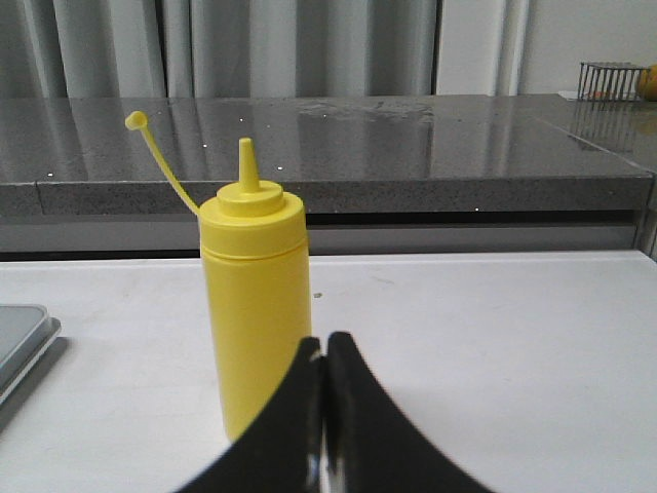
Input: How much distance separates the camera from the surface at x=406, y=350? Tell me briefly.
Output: Depth: 41.7 cm.
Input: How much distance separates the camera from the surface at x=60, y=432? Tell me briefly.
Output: Depth: 34.1 cm.
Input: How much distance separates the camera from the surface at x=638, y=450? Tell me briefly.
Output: Depth: 31.4 cm.
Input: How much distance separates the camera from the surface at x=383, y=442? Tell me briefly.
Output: Depth: 7.3 cm.
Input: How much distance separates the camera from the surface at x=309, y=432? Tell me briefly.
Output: Depth: 7.7 cm.
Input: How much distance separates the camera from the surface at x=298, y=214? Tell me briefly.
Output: Depth: 27.9 cm.
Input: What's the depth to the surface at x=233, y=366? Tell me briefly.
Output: That's 30.1 cm.
